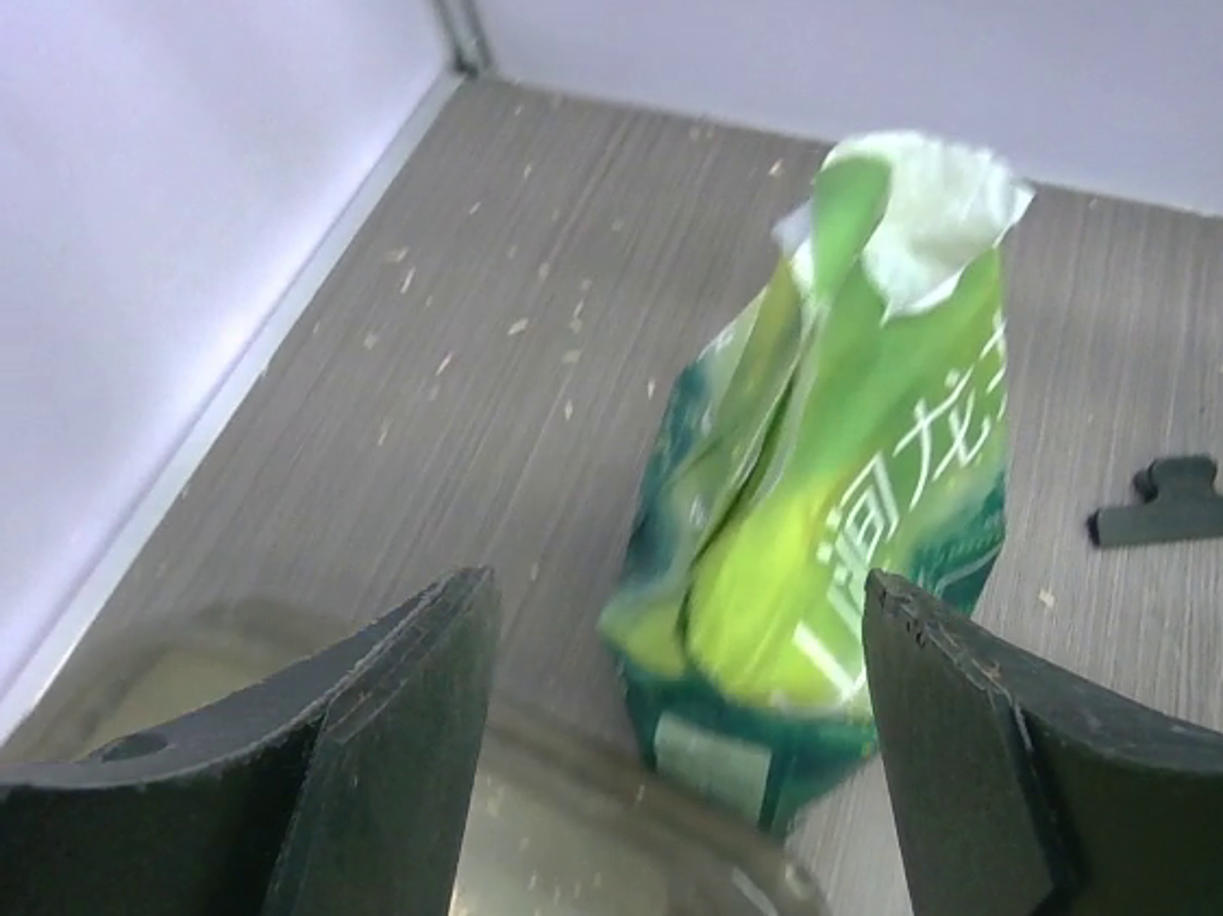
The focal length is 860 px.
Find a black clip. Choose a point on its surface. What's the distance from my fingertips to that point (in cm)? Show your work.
Where the fingertips would meet: at (679, 590), depth ≈ 14.9 cm
Black clip: at (1182, 512), depth ≈ 45.3 cm
Ahead = object depth - fingertip depth = 45.3 - 14.9 = 30.4 cm
Right of the fingertips ≈ 26.2 cm
Down from the fingertips ≈ -0.4 cm
Total distance = sqrt(ahead^2 + right^2 + down^2) = sqrt(30.4^2 + 26.2^2 + (-0.4)^2) = 40.1 cm
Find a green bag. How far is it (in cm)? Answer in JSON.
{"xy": [830, 449], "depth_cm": 25.4}
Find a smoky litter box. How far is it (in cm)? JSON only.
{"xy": [606, 888], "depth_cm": 37.7}
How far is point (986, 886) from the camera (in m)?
0.089
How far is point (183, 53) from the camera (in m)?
0.487
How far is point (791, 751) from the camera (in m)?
0.320
